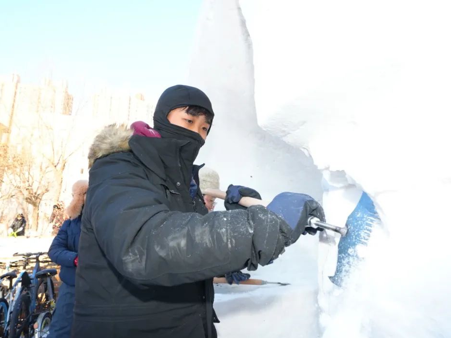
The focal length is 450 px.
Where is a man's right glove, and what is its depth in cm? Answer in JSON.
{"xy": [296, 213], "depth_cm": 135.9}
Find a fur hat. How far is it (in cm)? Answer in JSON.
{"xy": [77, 198], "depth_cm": 284.5}
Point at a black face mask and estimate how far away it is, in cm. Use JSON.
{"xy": [175, 130], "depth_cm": 162.8}
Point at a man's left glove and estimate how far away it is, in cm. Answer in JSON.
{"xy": [238, 196], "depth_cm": 191.2}
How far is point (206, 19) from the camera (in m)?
3.211
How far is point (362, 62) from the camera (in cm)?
178.9
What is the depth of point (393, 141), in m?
1.678
